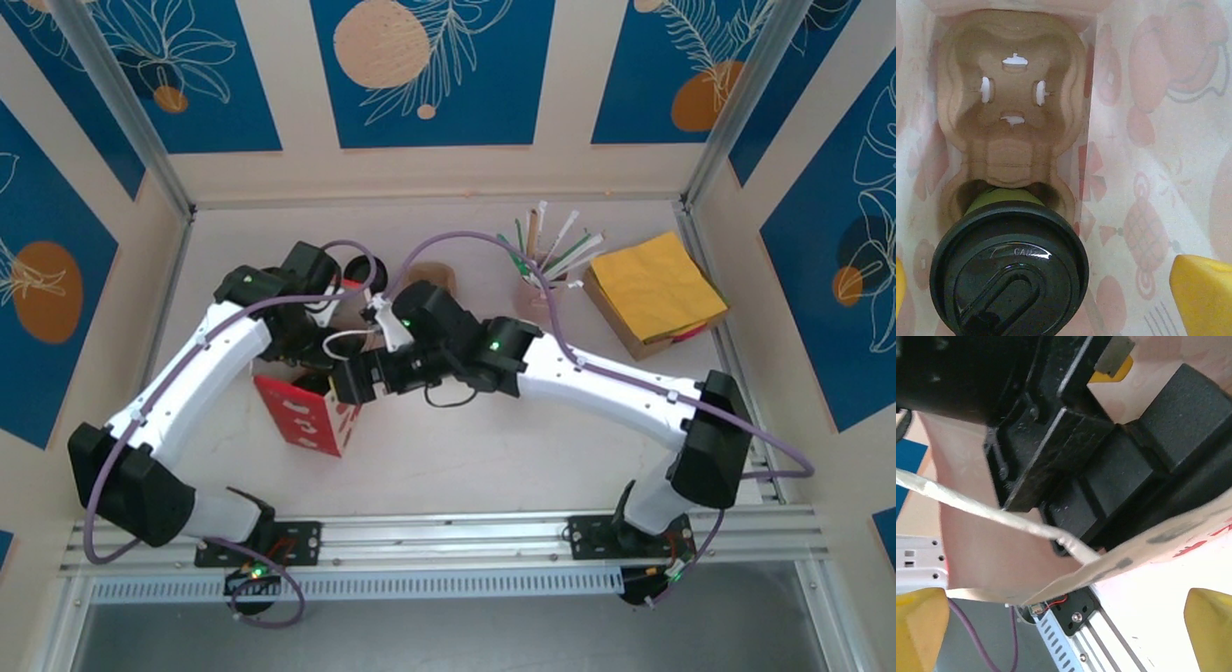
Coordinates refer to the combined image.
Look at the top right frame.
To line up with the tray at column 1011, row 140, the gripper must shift left.
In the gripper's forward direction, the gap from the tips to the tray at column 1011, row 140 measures 130 millimeters.
